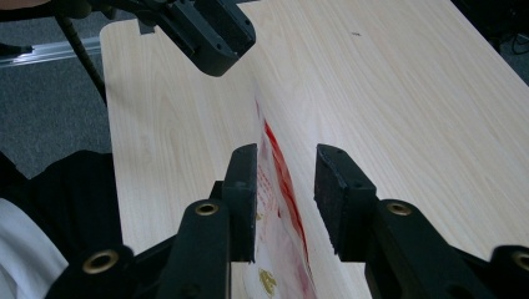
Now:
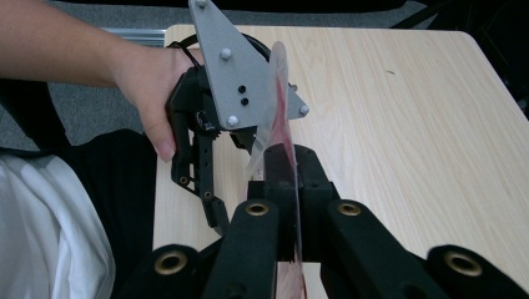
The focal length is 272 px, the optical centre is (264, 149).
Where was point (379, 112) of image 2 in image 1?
[352, 79]
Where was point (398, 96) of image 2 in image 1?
[368, 58]
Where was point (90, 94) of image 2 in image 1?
[48, 118]
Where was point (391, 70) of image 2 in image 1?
[356, 31]
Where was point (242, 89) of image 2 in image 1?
moved
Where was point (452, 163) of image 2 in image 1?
[436, 119]
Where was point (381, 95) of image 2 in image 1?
[350, 60]
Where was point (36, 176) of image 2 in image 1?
out of view
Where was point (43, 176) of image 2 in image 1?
out of view
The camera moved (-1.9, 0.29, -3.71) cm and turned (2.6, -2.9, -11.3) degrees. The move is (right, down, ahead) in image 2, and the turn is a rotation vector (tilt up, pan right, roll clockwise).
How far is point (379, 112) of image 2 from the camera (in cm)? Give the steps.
Match in image 1: (352, 79)
Lens distortion: small
Corrected for the turn = (352, 79) rotated by (-2.6, 2.9, 11.3) degrees = (378, 111)
Disparity in x = 378 - 379 = -1 px, too small to triangulate
Depth by eye ≈ 42.3 cm
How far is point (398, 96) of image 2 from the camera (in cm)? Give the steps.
Match in image 1: (368, 58)
Lens distortion: small
Corrected for the turn = (368, 58) rotated by (-2.6, 2.9, 11.3) degrees = (398, 93)
Disparity in y = 93 - 96 = -3 px, too small to triangulate
Depth by eye ≈ 44.4 cm
